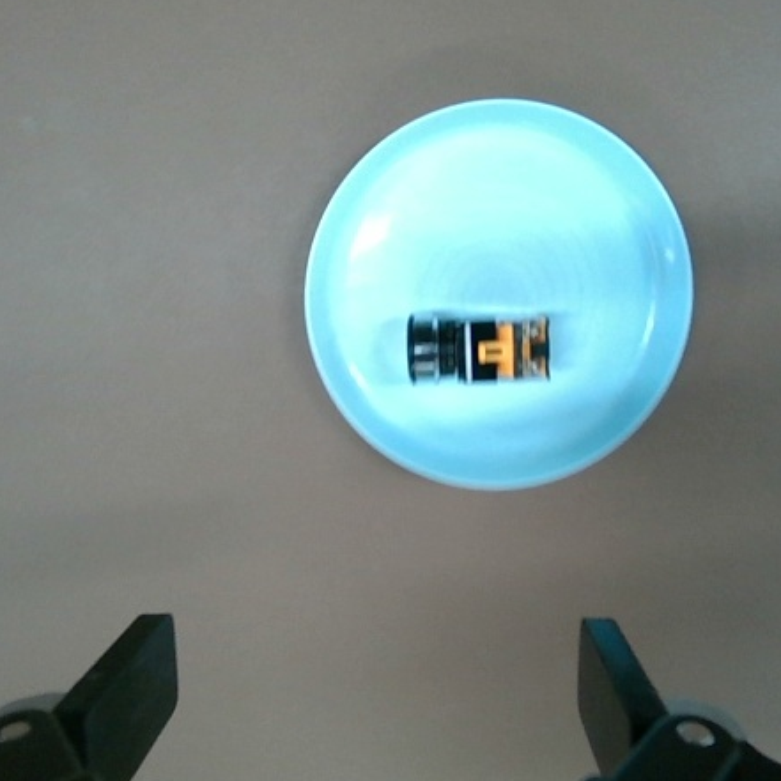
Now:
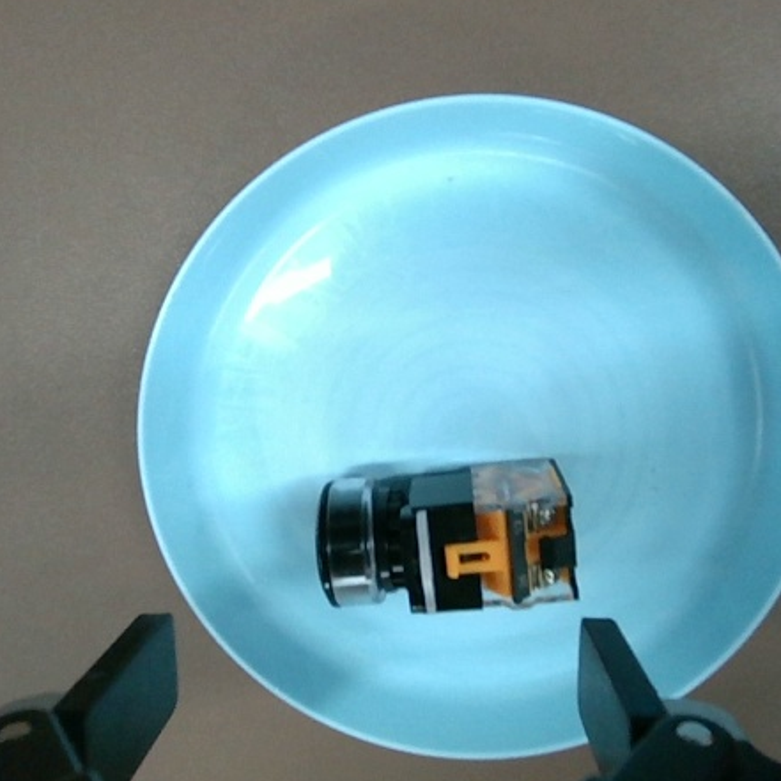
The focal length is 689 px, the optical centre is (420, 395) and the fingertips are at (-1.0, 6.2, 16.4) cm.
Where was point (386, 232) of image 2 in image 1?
[449, 175]
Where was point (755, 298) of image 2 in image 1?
[654, 218]
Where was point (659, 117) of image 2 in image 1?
[610, 117]
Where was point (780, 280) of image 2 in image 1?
[668, 210]
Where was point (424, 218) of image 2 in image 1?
[470, 167]
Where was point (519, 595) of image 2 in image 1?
[517, 374]
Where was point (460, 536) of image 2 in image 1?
[487, 337]
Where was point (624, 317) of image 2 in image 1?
[582, 228]
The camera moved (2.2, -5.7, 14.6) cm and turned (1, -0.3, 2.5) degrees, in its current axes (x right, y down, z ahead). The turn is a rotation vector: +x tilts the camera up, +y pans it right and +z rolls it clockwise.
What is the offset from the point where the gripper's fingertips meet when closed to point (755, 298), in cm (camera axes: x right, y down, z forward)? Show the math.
Match in image 1: (654, 218)
Lens distortion: small
Corrected for the turn = (654, 218) rotated by (-1, 0.3, -2.5) degrees = (649, 220)
Shift in x = 649 - 755 = -106 px
Pixels from centre = 649 - 420 = 229 px
Depth = (focal length × move right - pixels from centre × move ahead) / shift = (689 × 2.2 - 229 × 14.6) / (-106) = (1515.8 - 3343.4) / (-106) = -1827.6 / (-106) = 17.2 cm
Right of the camera = (x - centre x) × depth / focal length = (755 - 420) × 17.2 / 689 = 8.4 cm
Down from the camera = (y - centre y) × depth / focal length = (298 - 395) × 17.2 / 689 = -2.4 cm
From the fingertips = (right, down, depth) - fingertips = (8.4, -2.4, 17.2) - (-1.0, 6.2, 16.4) = (9.4, -8.6, 0.8) cm
Would the fingertips close on that exact spot? no
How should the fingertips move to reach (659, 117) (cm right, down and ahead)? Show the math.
Match in image 1: (610, 117)
Lens distortion: small
Corrected for the turn = (610, 117) rotated by (-1, 0.3, -2.5) degrees = (601, 122)
Shift in x = 601 - 659 = -58 px
Pixels from centre = 601 - 420 = 181 px
Depth = (focal length × move right - pixels from centre × move ahead) / shift = (689 × 2.2 - 181 × 14.6) / (-58) = (1515.8 - 2642.6) / (-58) = -1126.8 / (-58) = 19.4 cm
Right of the camera ≈ 6.8 cm
Down from the camera ≈ -7.9 cm
From the fingertips = (right, down, depth) - fingertips = (6.8, -7.9, 19.4) - (-1.0, 6.2, 16.4) = (7.8, -14.1, 3.0) cm
Would the fingertips close on that exact spot? no
